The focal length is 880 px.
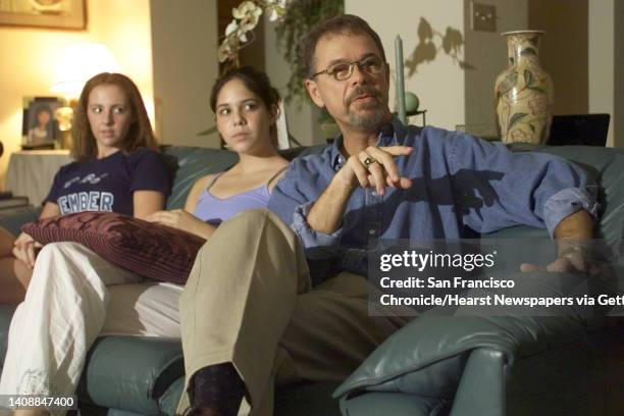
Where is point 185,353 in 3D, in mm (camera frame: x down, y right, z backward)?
(246, -215, -1485)

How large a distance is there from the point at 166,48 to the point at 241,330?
140 inches

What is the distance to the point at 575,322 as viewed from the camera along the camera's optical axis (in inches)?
52.6

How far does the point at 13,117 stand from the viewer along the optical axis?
16.0ft

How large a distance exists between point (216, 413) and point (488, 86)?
1.88m

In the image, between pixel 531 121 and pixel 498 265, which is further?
pixel 531 121

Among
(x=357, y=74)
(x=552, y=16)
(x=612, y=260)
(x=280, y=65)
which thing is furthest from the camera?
(x=280, y=65)

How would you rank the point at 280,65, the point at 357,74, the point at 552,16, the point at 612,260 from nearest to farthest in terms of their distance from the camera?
the point at 612,260, the point at 357,74, the point at 552,16, the point at 280,65

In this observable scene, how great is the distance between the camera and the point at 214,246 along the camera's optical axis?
161 cm

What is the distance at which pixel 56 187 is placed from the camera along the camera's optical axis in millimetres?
2891

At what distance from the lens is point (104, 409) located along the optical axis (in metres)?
1.88

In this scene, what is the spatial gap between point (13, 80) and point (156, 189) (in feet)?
8.33

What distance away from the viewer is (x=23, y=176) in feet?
14.2

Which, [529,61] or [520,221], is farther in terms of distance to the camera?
[529,61]

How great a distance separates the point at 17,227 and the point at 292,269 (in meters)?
1.55

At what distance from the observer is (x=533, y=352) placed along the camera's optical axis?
4.08 feet

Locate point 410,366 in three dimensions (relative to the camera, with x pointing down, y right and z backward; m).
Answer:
(0.24, 0.15, -1.32)

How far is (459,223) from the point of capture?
192cm

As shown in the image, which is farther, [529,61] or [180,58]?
[180,58]

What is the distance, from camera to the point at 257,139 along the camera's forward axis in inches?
96.8

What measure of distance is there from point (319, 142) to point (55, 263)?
150 inches

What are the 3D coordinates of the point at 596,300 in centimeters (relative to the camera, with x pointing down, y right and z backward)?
(15, 46, -140)

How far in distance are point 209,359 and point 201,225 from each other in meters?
0.89
